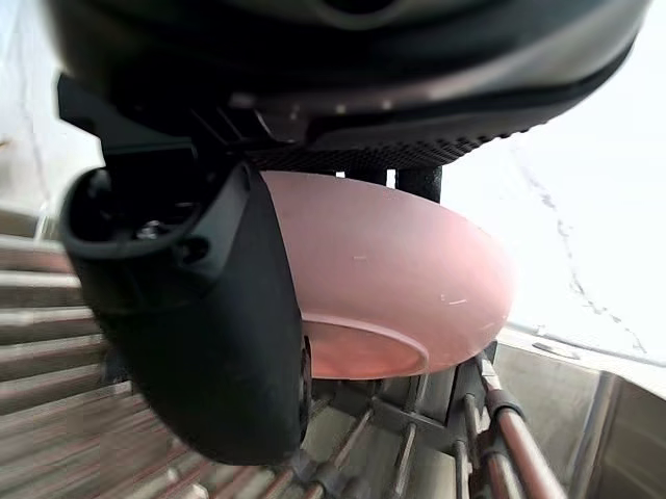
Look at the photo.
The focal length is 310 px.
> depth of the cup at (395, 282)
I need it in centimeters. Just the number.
8.0
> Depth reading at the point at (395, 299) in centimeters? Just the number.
8.1
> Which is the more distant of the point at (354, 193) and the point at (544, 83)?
point at (354, 193)
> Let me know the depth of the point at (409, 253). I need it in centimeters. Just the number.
7.8
